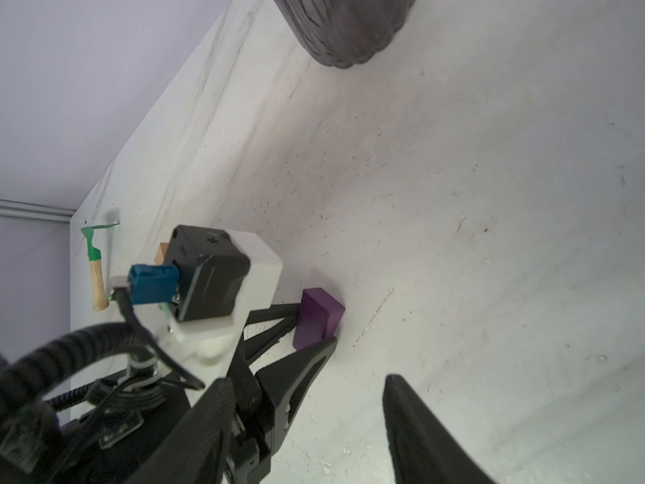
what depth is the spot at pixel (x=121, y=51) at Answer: 0.384m.
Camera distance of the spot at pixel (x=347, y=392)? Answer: 0.220m.
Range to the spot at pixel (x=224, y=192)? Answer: 0.330m.
